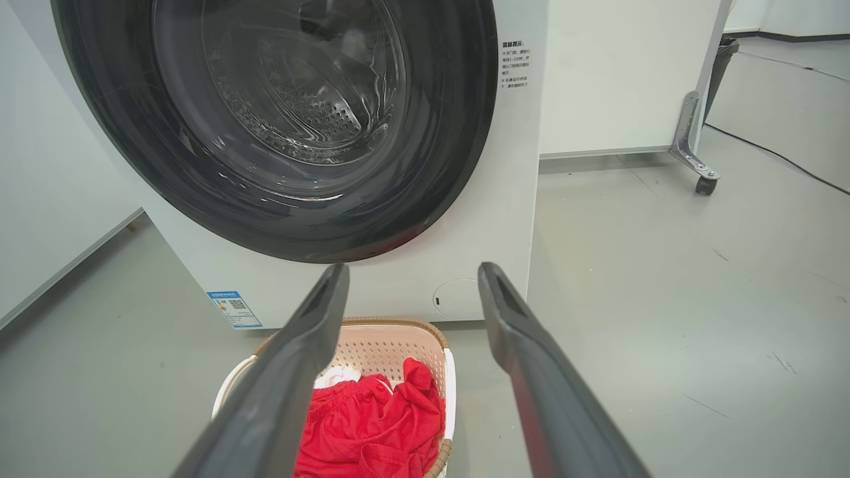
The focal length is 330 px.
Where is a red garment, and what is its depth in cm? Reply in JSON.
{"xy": [373, 429], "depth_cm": 44.0}
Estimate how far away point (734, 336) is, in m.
0.562
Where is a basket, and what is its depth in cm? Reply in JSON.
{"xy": [379, 339], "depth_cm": 51.1}
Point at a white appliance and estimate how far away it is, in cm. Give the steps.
Location: (320, 123)
Edges: (119, 163), (537, 163)
Size in the image = 537 − 119 = 418 px
Actual size ≈ 62.5 cm
Distance = focal length × actual size ÷ size in the image = 330 × 62.5 ÷ 418 = 49.3 cm
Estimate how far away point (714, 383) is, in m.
0.503
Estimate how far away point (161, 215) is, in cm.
53.7
